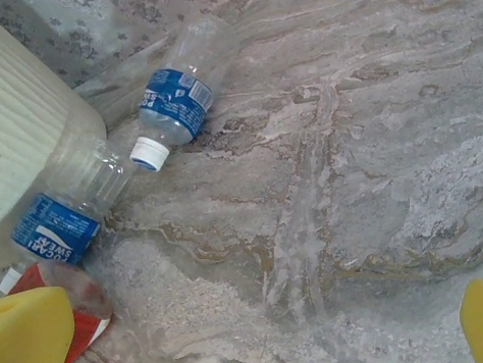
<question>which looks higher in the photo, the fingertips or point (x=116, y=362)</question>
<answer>In the photo, the fingertips appear higher than point (x=116, y=362).</answer>
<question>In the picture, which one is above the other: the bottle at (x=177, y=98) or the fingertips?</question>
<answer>In the picture, the bottle at (x=177, y=98) is above the fingertips.</answer>
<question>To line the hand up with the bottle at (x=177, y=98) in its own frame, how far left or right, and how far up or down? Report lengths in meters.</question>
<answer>You'd move 0.076 m to the left and 0.038 m down.</answer>
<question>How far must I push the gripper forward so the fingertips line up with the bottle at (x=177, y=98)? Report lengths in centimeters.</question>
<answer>About 27.8 cm along the axis.</answer>
